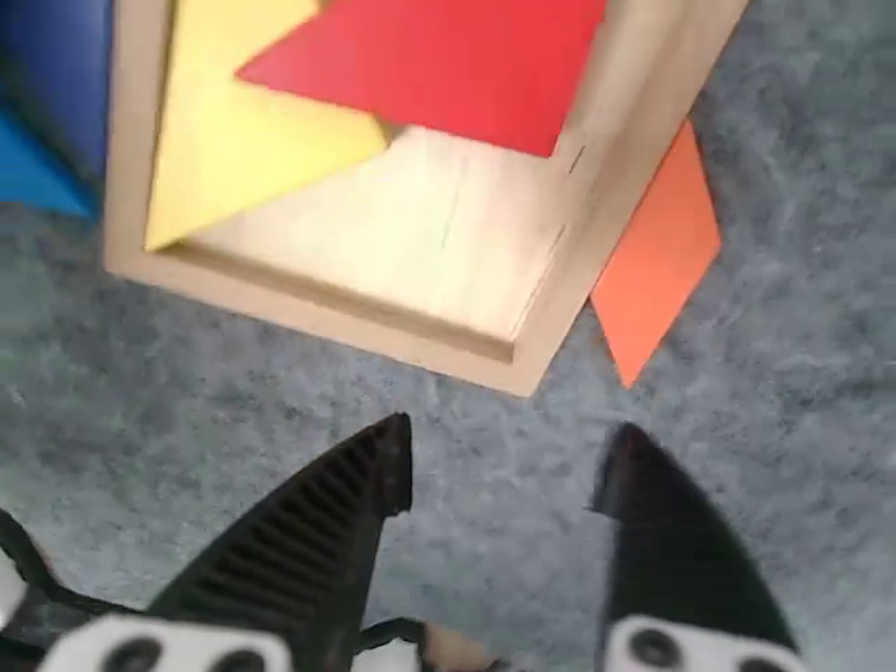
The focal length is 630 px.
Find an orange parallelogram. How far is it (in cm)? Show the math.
Pixel: (658, 258)
Opposite edges: (623, 234), (702, 278)
Apparent size = √((702 − 623)² + (278 − 234)²) = 90 px
True size ≈ 2.5 cm
Depth = focal length × true size / apparent size = 630 × 2.5 / 90 = 17.5 cm
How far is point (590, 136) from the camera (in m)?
0.158
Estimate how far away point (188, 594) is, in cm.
8.0
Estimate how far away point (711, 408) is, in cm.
20.5
